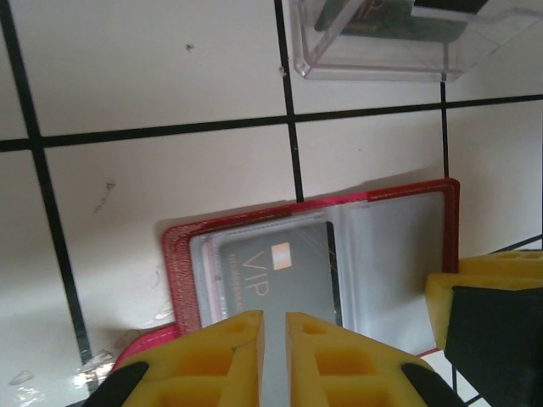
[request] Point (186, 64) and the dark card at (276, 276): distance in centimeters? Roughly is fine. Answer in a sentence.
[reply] The 3D distance between point (186, 64) and the dark card at (276, 276) comes to 10 centimeters.
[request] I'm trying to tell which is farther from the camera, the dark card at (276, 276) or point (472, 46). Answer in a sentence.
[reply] Of the dark card at (276, 276) and point (472, 46), the one with the larger depth is point (472, 46).
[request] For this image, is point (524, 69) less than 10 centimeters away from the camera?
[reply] No.
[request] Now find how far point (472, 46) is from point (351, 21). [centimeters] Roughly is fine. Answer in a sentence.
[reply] The distance of point (351, 21) from point (472, 46) is about 9 centimeters.
